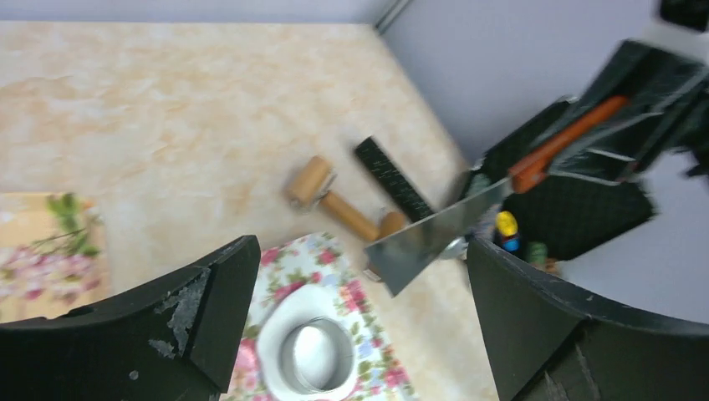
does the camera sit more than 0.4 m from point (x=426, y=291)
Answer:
Yep
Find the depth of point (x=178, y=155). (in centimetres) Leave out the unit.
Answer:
39.0
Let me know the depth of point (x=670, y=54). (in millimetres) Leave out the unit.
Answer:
266
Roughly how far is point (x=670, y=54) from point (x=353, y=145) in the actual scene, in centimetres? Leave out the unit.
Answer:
40.1
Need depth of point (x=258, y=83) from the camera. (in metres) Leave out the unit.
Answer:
0.516
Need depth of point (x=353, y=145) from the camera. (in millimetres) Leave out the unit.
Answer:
584
